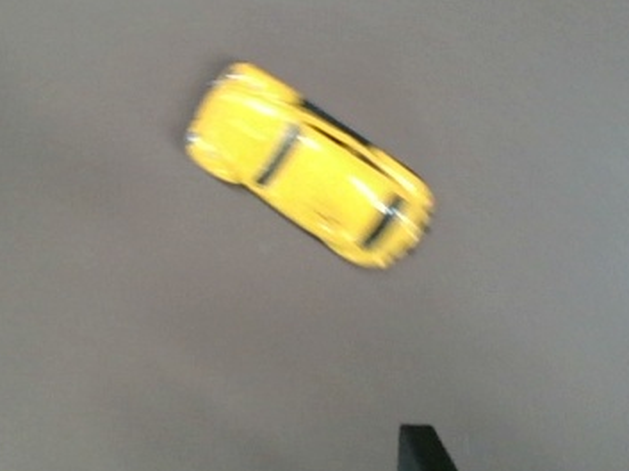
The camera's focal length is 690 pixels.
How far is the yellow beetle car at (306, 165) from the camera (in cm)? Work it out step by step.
Actual size ~ 10.4 cm
Edges: (201, 99), (420, 237)
Apparent size = sqrt((420 - 201)**2 + (237 - 99)**2) = 259 px
Distance from the camera = focal length * actual size / apparent size = 690 * 10.4 / 259 = 27.7 cm
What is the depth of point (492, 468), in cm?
31.4
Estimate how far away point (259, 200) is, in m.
0.30
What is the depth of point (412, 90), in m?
0.29
